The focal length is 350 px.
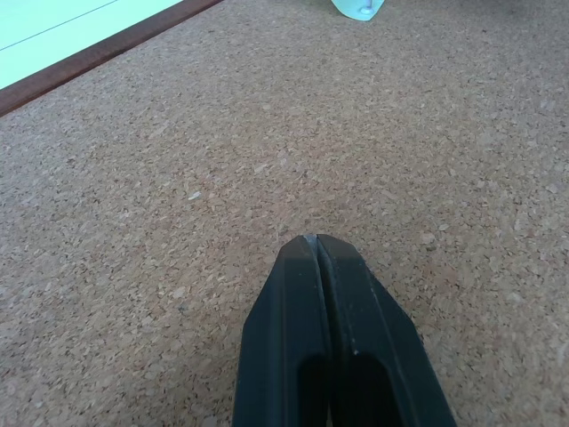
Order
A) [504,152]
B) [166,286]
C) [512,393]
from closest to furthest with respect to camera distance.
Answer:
1. [512,393]
2. [166,286]
3. [504,152]

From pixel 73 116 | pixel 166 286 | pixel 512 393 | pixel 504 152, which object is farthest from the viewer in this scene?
pixel 73 116

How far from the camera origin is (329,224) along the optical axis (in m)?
0.114

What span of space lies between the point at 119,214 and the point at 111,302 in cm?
3.3

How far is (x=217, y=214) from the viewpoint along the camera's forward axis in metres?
0.119

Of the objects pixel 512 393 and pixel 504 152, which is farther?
pixel 504 152

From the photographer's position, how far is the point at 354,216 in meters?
0.115

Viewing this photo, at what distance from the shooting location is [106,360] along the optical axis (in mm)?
93

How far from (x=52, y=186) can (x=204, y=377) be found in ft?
0.311

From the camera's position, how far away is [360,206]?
0.384 ft

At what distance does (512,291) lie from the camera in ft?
0.321

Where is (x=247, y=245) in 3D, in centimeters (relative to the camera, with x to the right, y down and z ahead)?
(-1.2, 0.9, 11.1)

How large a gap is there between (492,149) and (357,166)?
50 mm

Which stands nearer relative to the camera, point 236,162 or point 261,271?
point 261,271

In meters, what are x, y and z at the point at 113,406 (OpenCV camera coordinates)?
(-0.042, 0.047, 0.087)

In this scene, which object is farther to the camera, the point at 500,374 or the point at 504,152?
the point at 504,152

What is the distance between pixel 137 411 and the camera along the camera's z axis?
86 mm

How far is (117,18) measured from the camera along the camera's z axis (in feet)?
0.792

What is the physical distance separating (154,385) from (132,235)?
49 millimetres

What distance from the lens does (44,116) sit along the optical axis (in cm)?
15.7

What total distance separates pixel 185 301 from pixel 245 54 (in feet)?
0.427

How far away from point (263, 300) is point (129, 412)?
0.148ft

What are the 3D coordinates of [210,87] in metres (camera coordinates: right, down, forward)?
(-0.034, -0.060, 0.162)
